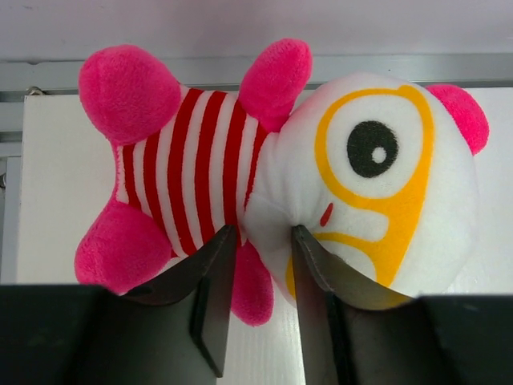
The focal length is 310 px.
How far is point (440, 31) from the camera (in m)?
0.184
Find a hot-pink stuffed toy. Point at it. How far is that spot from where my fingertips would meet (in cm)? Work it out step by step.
Where the fingertips would meet: at (262, 233), depth ≈ 14.9 cm
Hot-pink stuffed toy: at (367, 166), depth ≈ 12.0 cm
Forward = object depth - fingertip depth = 12.0 - 14.9 = -2.9 cm
Right of the fingertips ≈ 4.0 cm
Down from the fingertips ≈ -2.9 cm
Straight-line distance = √(forward² + right² + down²) = √((-2.9)² + 4.0² + (-2.9)²) = 5.7 cm
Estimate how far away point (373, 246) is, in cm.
12.2
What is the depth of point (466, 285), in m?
0.191
